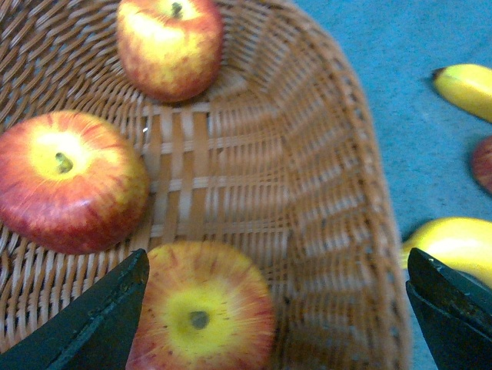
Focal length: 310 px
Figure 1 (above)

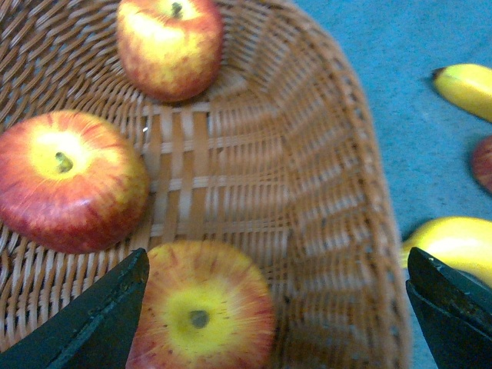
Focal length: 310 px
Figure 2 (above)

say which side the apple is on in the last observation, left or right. Left.
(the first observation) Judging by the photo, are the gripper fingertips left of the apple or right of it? Right.
